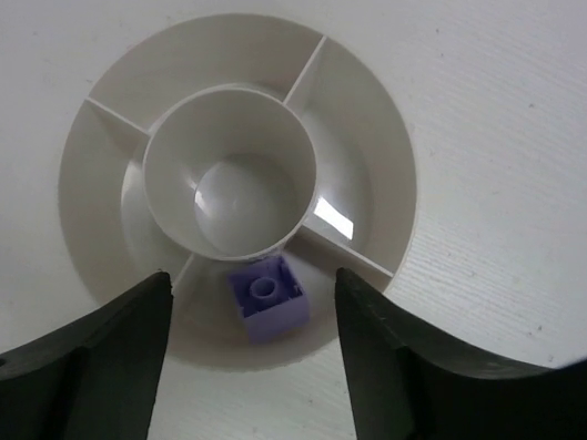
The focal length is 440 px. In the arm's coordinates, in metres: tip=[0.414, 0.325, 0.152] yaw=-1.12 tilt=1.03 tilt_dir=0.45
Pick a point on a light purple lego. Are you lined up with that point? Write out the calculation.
Light purple lego: at (284, 308)
Going straight down, the gripper lands at: (258, 283)
Offset right in the image ≈ 0.011 m
Offset up in the image ≈ -0.011 m
Image right, in the arm's axes = (cos(yaw), sin(yaw)) = (cos(-1.12), sin(-1.12)) = (0.436, -0.900)
Image up, in the arm's axes = (-sin(yaw), cos(yaw)) = (0.900, 0.436)
Move = offset right · image right + offset up · image up = 0.011 · (0.436, -0.900) + (-0.011) · (0.900, 0.436) = (-0.005, -0.015) m
Goal = tip + move = (0.414, 0.325) + (-0.005, -0.015) = (0.409, 0.310) m
Length of the move = √((-0.005)² + (-0.015)²) = 0.016 m
Lined up (within 0.02 m)? 0.016 < 0.02, so yes
